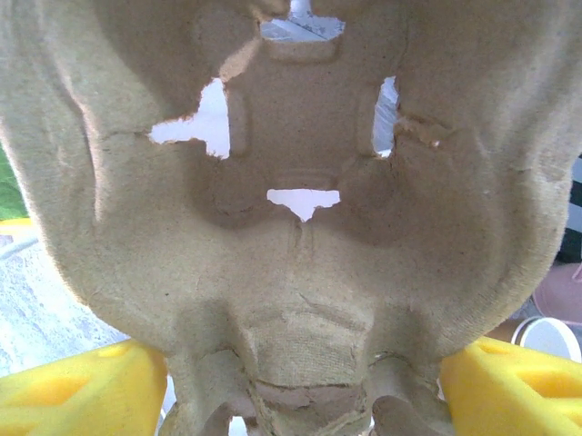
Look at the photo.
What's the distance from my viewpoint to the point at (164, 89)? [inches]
3.0

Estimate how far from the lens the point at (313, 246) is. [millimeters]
87

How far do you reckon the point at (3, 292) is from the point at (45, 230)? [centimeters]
41.6

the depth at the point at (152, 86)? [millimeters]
73

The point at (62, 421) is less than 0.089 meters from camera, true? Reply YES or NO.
YES

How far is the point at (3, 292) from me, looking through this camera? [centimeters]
37.9

